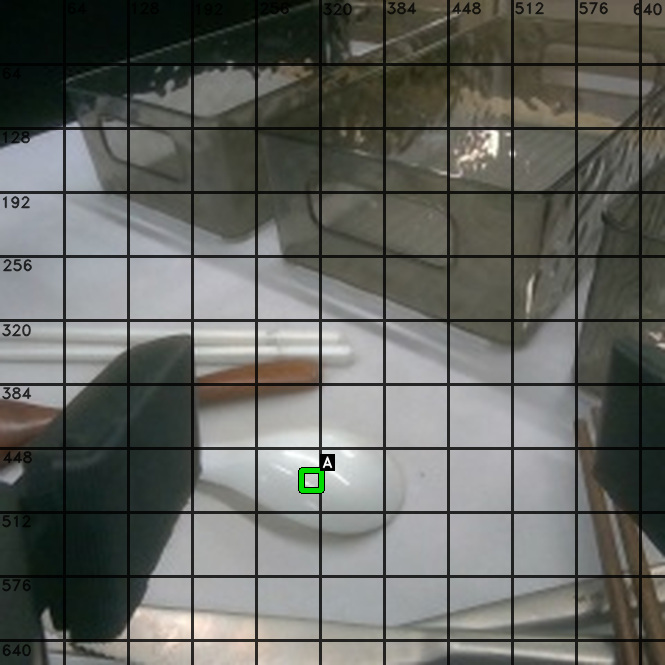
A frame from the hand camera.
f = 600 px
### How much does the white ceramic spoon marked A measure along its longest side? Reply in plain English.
I make the white ceramic spoon marked A about 0.070 m.

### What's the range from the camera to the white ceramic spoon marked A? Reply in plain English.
Roughly 0.219 m.

